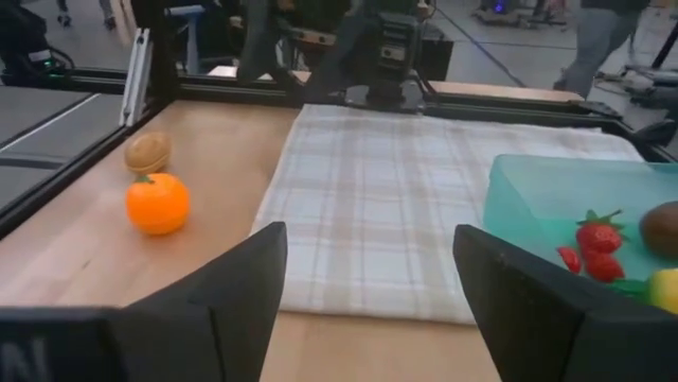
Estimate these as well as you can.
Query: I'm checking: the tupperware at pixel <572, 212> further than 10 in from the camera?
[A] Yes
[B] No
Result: [A]
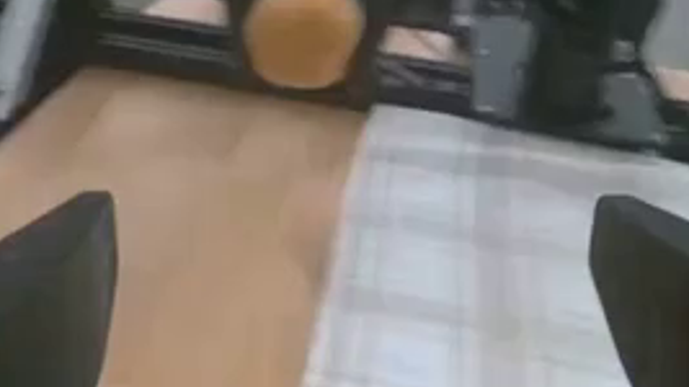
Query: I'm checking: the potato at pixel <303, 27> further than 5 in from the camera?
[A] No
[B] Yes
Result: [B]
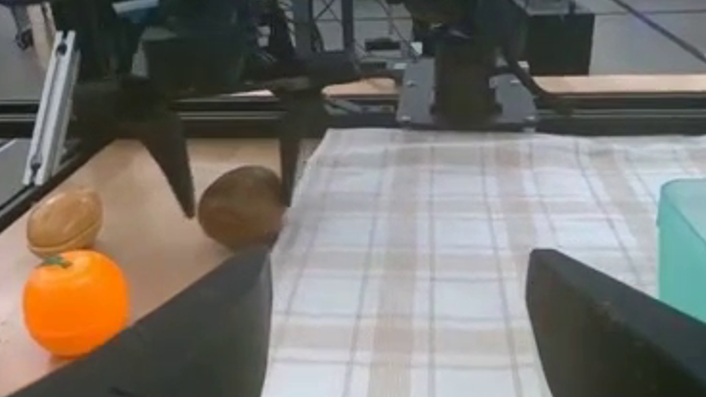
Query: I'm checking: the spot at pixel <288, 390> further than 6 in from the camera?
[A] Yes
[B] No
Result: [A]
